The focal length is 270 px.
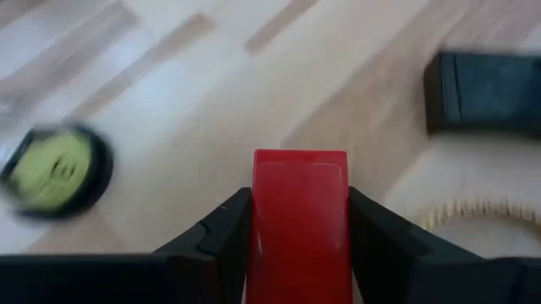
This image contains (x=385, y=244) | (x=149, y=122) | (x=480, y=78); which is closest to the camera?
(x=385, y=244)

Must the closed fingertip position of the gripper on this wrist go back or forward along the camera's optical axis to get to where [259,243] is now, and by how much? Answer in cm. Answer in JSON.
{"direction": "back", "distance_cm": 2.1}

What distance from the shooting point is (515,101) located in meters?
0.10

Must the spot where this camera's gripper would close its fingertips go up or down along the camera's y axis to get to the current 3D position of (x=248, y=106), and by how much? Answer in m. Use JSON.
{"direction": "up", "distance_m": 0.040}

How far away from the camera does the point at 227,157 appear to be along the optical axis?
11.6cm

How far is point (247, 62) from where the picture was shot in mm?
129

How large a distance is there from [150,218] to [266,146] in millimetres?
55

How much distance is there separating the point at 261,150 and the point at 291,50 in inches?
2.36

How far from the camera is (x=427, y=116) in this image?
114 millimetres

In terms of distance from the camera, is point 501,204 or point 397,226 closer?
point 397,226

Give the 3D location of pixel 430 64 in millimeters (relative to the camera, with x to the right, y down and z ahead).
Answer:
(65, -37, 111)

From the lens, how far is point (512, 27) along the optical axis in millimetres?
126

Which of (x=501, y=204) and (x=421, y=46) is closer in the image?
(x=501, y=204)

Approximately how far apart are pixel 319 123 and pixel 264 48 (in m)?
0.05

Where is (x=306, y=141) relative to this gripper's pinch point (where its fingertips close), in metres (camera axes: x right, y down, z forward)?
(0.004, -0.024, 0.007)

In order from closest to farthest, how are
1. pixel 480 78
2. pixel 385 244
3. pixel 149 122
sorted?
1. pixel 385 244
2. pixel 480 78
3. pixel 149 122

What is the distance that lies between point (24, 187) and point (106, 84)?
5.5cm

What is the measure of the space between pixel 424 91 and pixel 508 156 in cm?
4.1

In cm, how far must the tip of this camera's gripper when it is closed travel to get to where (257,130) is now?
3.5

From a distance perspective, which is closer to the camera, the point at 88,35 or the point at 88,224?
the point at 88,224

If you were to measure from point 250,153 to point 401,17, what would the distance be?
0.323ft

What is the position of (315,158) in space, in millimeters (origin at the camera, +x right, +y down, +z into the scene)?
(15, 1, 95)

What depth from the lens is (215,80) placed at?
127 millimetres

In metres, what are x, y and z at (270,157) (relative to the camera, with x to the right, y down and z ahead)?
(0.000, 0.001, 0.096)

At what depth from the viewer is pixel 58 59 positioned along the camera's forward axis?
137mm

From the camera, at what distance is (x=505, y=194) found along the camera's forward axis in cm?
10.4

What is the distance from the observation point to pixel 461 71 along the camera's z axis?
4.03 inches
